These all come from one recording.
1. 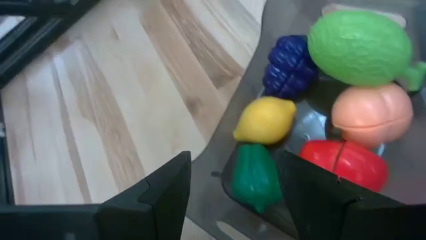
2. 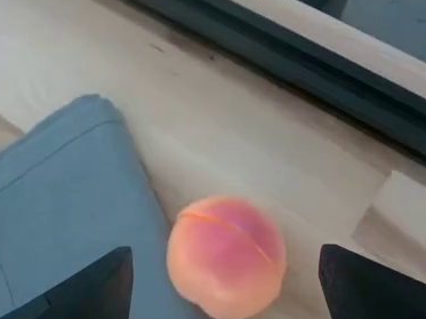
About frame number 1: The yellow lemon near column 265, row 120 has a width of 5 centimetres.
